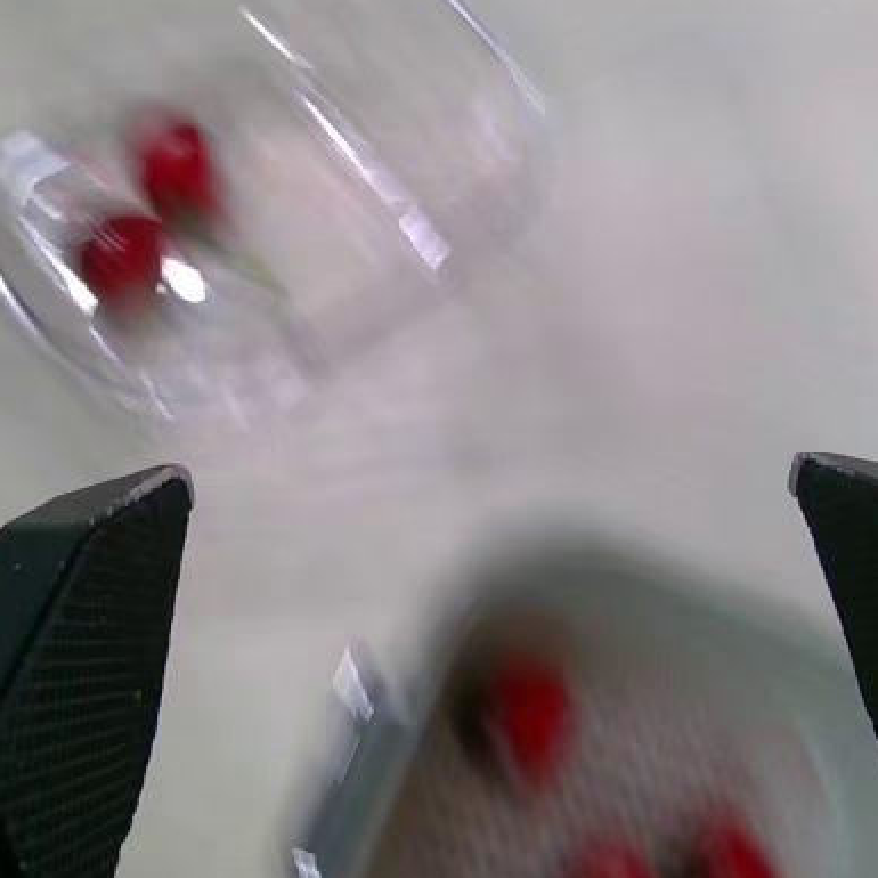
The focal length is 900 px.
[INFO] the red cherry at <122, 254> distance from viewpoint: 0.28 metres.
